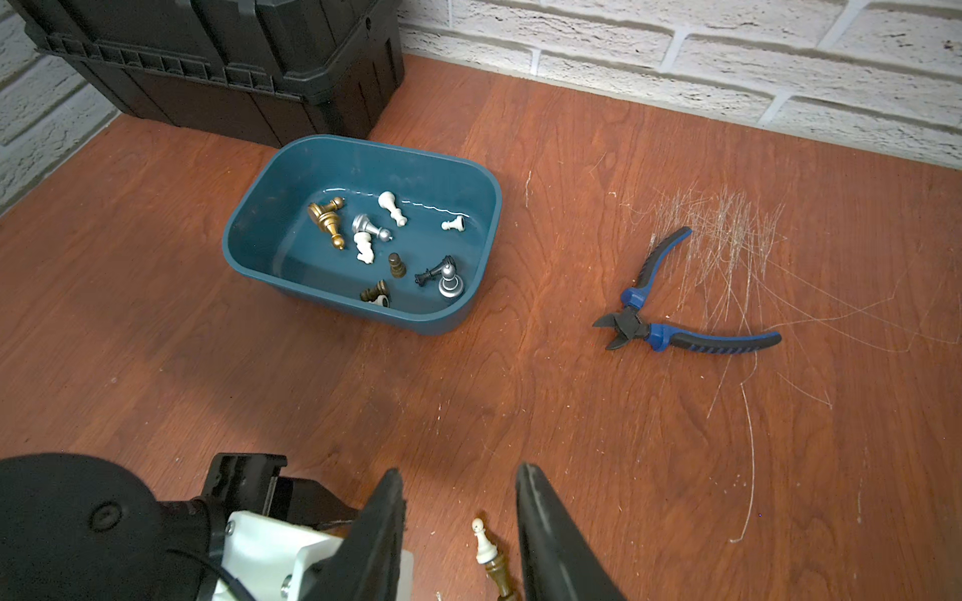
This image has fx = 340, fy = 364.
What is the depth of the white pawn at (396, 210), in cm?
37.7
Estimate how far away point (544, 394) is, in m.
0.294
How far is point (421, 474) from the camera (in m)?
0.273
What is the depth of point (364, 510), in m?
0.078
